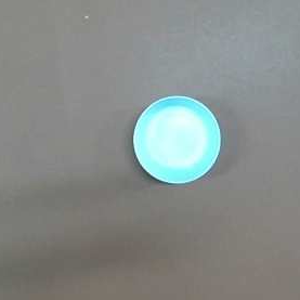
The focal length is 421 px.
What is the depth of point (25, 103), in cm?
61.1
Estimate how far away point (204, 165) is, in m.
0.599
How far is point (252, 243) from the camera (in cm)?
64.9
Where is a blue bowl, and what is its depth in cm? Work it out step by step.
Location: (178, 139)
Edges: (132, 139), (221, 139)
Apparent size = 221 − 132 = 89 px
Physical size ≈ 12.5 cm
Distance from the camera = focal length × physical size / apparent size = 421 × 12.5 / 89 = 59.1 cm
